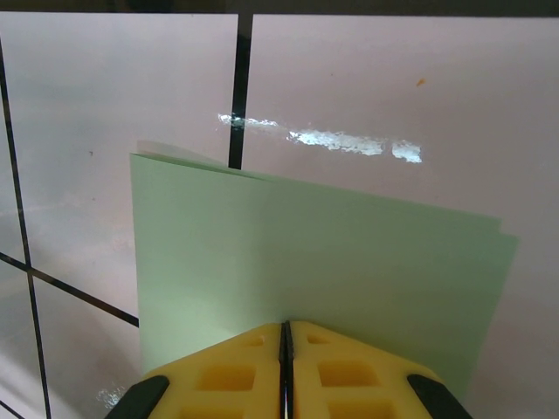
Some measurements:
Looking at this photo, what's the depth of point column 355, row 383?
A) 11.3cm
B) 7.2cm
B

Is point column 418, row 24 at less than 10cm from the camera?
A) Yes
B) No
A

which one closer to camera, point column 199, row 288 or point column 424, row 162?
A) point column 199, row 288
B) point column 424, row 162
B

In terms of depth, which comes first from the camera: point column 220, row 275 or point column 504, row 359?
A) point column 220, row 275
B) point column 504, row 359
B

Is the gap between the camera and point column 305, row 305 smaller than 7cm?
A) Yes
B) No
B

